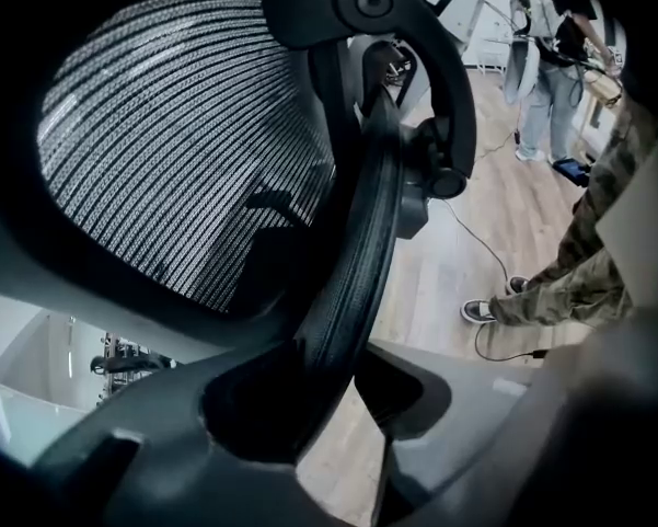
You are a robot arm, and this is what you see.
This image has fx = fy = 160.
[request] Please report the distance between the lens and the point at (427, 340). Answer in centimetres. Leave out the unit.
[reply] 71.3
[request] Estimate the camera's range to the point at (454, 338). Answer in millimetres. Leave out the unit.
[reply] 656
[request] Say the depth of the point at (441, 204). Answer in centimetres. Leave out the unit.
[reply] 91.3
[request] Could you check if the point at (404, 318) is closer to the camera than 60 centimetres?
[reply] no
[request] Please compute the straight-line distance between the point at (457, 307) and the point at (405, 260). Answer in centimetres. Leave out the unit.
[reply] 37.6
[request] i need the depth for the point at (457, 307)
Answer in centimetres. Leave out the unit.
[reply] 70.2
